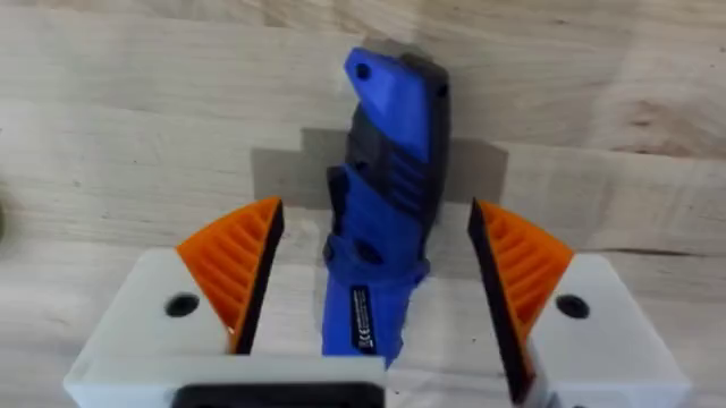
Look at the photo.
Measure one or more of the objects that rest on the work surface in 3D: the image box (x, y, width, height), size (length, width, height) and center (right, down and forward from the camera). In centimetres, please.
1. blue cordless screwdriver: [322, 48, 128, 318]; [16.6, 5.1, 4.2]; [0.9, 0.9, 21.3] cm

